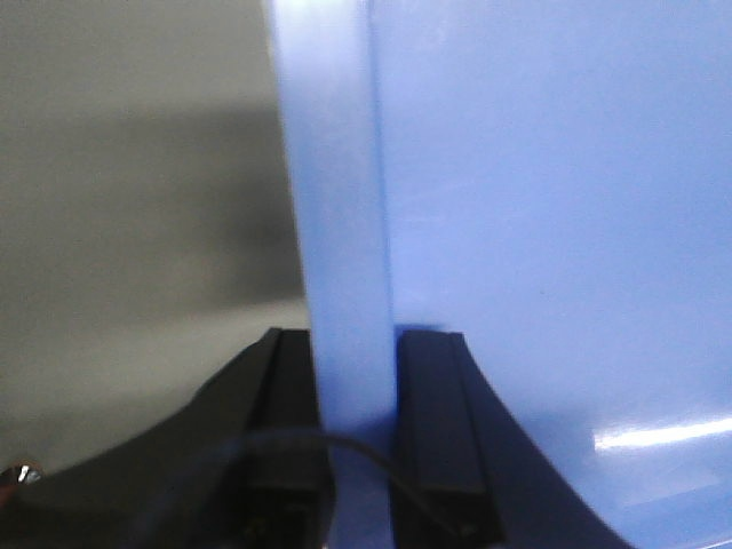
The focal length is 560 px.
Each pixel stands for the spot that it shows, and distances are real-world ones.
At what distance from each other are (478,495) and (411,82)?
0.267 ft

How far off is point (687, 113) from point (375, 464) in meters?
0.106

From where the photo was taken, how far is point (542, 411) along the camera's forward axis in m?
0.150

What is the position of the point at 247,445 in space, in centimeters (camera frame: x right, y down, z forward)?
(-1.4, 2.6, 7.6)

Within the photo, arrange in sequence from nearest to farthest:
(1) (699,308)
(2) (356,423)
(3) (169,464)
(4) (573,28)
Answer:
(3) (169,464)
(2) (356,423)
(4) (573,28)
(1) (699,308)

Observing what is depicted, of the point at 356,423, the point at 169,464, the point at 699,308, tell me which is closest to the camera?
the point at 169,464

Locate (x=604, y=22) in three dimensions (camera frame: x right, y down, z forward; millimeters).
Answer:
(53, -48, 120)

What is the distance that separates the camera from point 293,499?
0.075 m

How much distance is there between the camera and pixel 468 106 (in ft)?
0.392

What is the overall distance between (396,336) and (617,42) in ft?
0.257

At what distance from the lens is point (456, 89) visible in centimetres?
11.9

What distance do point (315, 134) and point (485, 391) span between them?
1.96 inches

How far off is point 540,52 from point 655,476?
0.420 feet

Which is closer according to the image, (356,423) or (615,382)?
(356,423)

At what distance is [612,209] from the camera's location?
134mm

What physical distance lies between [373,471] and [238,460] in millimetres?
27

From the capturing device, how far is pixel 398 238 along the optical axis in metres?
0.127

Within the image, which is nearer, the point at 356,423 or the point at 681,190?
the point at 356,423

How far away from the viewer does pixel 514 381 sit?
0.477 feet

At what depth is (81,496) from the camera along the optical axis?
6.0 cm

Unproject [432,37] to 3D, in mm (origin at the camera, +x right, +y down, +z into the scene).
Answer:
(17, -43, 115)

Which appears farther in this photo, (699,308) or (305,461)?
(699,308)

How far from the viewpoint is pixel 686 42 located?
0.125 m
